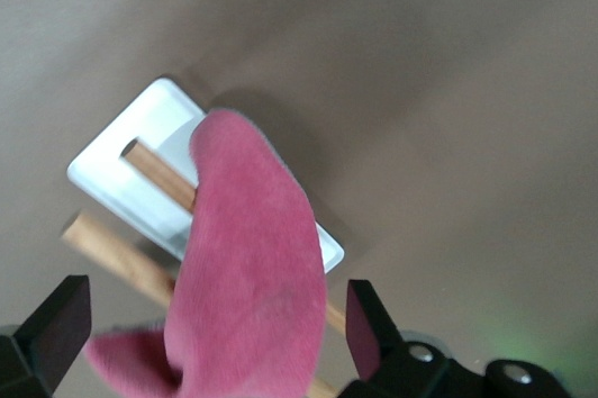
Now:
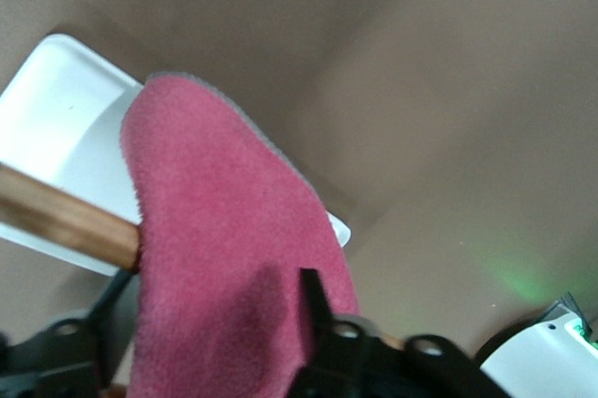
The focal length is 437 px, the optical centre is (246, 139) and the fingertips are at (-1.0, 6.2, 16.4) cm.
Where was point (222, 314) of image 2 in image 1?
[239, 247]
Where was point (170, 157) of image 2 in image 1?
[218, 155]
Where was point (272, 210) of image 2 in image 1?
[275, 200]
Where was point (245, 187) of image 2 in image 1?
[261, 182]
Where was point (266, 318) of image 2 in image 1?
[261, 260]
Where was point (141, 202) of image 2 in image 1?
[199, 175]
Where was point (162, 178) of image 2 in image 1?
[212, 165]
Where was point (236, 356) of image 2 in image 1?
[241, 276]
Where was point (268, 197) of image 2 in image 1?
[274, 191]
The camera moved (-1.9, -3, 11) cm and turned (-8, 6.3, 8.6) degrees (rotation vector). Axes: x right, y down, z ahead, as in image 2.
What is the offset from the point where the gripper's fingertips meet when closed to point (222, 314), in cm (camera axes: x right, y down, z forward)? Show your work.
Match in image 1: (239, 247)
Lens distortion: small
Corrected for the turn = (239, 247) rotated by (8, -6.3, -8.6) degrees = (203, 188)
Disparity in y = 188 − 314 = -126 px
Pixels from centre = 188 − 139 = 49 px
Depth = (focal length × move down − pixels from centre × move ahead) ÷ disparity = (437 × (-3) − 49 × 11) ÷ (-126) = (-1311 − 539) ÷ (-126) = -1850 ÷ (-126) = 14.7 cm
Right of the camera = (x − centre x) × depth ÷ focal length = (222 − 246) × 14.7 ÷ 437 = -0.8 cm
Down from the camera = (y − centre y) × depth ÷ focal length = (314 − 139) × 14.7 ÷ 437 = 5.9 cm
From the fingertips = (right, down, depth) − fingertips = (-0.8, 5.9, 14.7) − (-1.0, 6.2, 16.4) = (0.2, -0.3, -1.7) cm
If I closed now, would that point be between the fingertips? yes
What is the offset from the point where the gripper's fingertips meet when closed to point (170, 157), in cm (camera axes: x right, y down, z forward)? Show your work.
Match in image 1: (218, 155)
Lens distortion: small
Corrected for the turn = (218, 155) rotated by (8, -6.3, -8.6) degrees = (167, 102)
Disparity in y = 102 − 157 = -55 px
Pixels from centre = 102 − 139 = -37 px
Depth = (focal length × move down − pixels from centre × move ahead) ÷ disparity = (437 × (-3) − (-37) × 11) ÷ (-55) = (-1311 − (-407)) ÷ (-55) = -904 ÷ (-55) = 16.4 cm
Right of the camera = (x − centre x) × depth ÷ focal length = (170 − 246) × 16.4 ÷ 437 = -2.9 cm
Down from the camera = (y − centre y) × depth ÷ focal length = (157 − 139) × 16.4 ÷ 437 = 0.7 cm
From the fingertips = (right, down, depth) − fingertips = (-2.9, 0.7, 16.4) − (-1.0, 6.2, 16.4) = (-1.9, -5.5, 0.0) cm
If I closed now, would that point be between the fingertips? no
